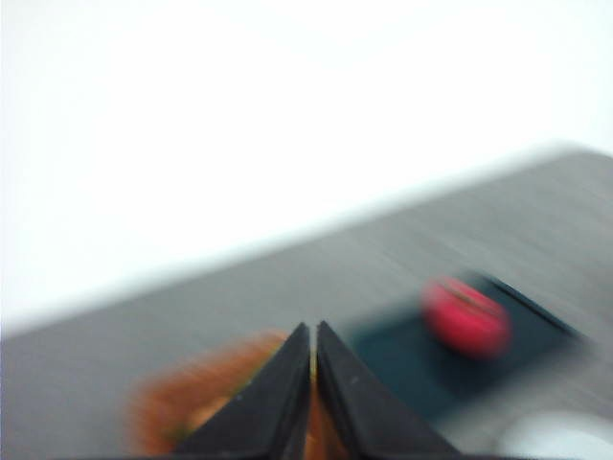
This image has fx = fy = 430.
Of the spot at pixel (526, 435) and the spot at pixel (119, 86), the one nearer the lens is the spot at pixel (526, 435).
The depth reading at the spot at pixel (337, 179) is 0.836 meters.
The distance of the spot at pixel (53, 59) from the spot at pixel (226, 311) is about 0.409 meters.
